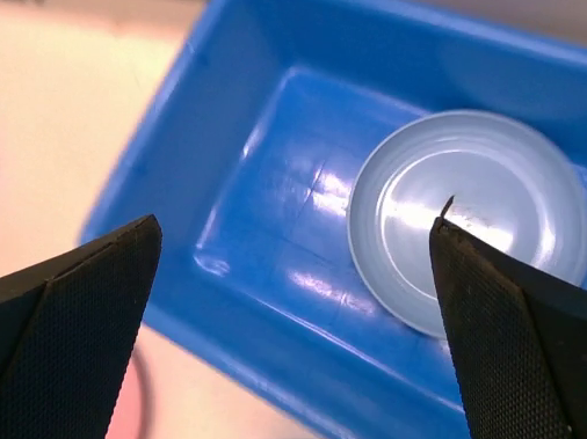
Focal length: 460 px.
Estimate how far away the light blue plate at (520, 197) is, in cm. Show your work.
True size ≈ 19.3 cm
Edges: (354, 258), (575, 172)
Apparent size = √((575 - 354)² + (258 - 172)²) = 237 px
Depth = focal length × true size / apparent size = 460 × 19.3 / 237 = 37.5 cm
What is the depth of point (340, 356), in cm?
39.2
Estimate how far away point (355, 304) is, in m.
0.41
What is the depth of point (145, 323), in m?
0.33
